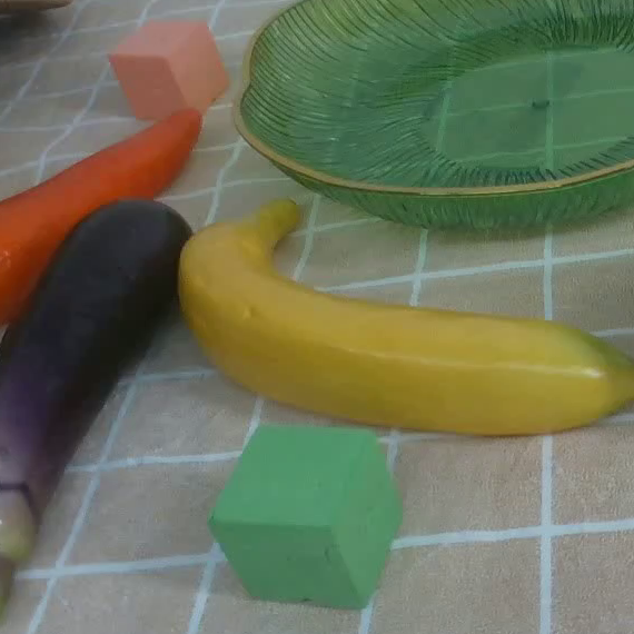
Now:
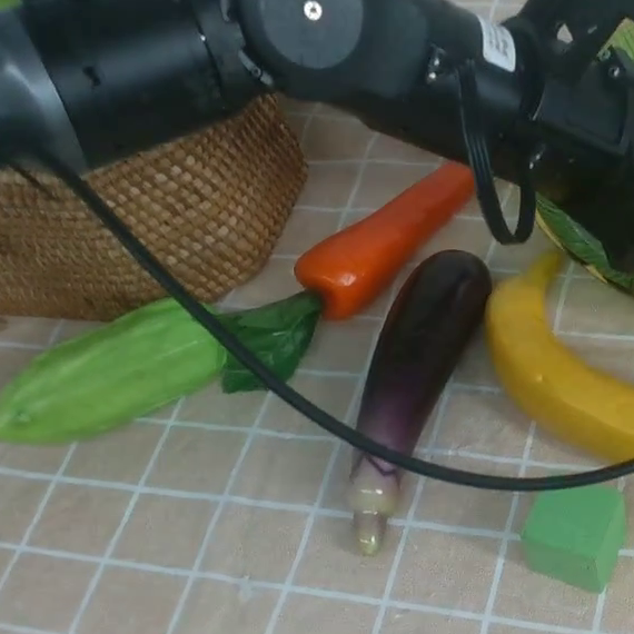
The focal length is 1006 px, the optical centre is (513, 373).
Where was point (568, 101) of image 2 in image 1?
moved
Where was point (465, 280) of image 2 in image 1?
[147, 231]
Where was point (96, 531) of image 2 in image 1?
out of view
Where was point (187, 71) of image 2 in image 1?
moved
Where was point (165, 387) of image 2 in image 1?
out of view
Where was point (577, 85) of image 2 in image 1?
moved
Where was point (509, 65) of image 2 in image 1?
moved
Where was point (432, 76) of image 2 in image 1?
moved
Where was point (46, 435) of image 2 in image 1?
out of view
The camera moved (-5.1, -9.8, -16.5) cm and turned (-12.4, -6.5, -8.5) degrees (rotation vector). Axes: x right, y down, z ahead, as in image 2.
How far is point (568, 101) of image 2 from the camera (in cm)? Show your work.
Match in image 1: it moved, so can't triangulate
Depth by eye ≈ 40.1 cm
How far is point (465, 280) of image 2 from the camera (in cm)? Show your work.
Match in image 1: (147, 231)
Lens distortion: small
Corrected for the turn = (147, 231) rotated by (12.4, 6.5, 8.5) degrees = (295, -39)
Parallax in y = -39 − 280 = -319 px
Pixels from centre = -39 − 373 = -412 px
Depth = (focal length × move down − pixels from centre × move ahead) / parallax = (1006 × (-9.8) − (-412) × (-16.5)) / (-319) = (-9858.8 − 6798) / (-319) = -16656.8 / (-319) = 52.2 cm
